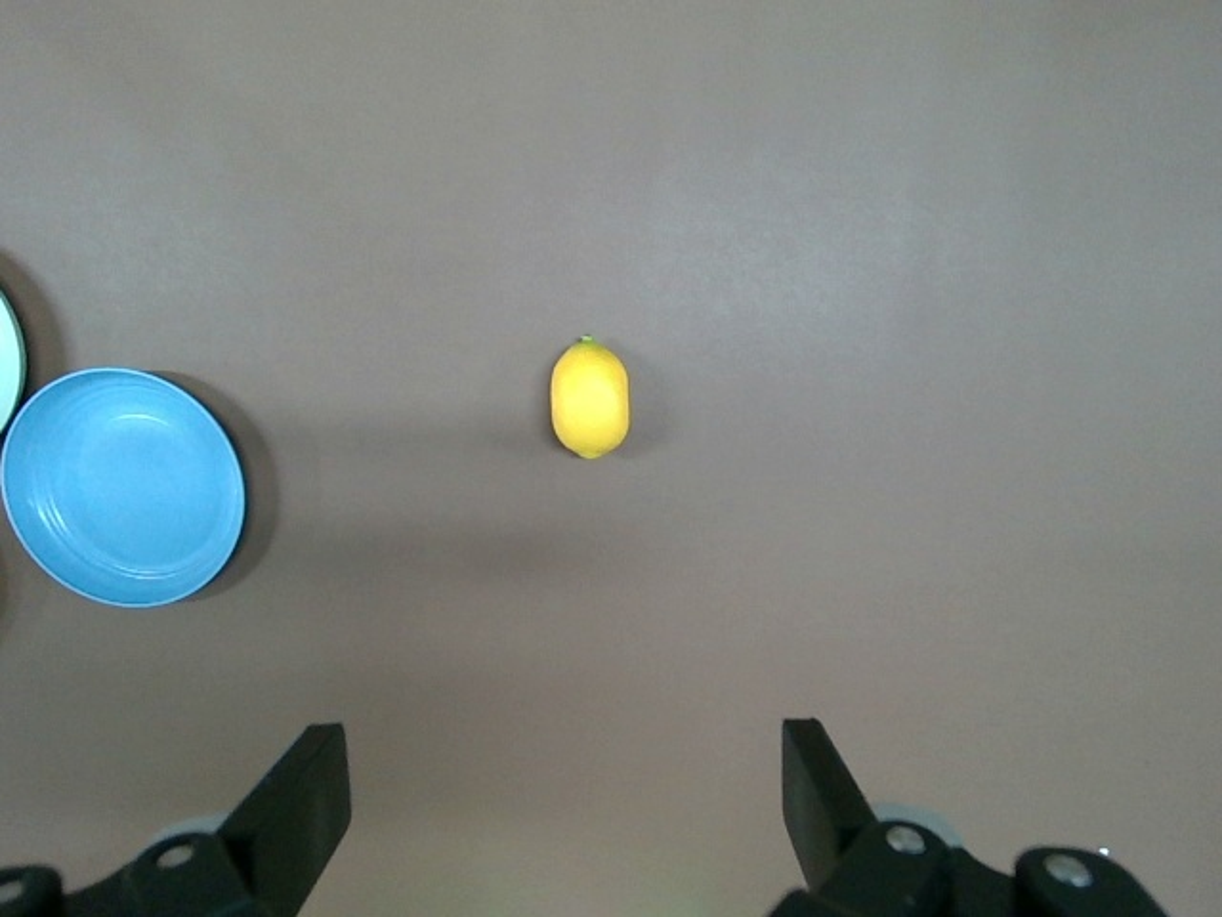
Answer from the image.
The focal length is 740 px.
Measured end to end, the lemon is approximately nine centimetres.
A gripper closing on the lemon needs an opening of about six centimetres.
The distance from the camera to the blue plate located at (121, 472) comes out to sixty-one centimetres.
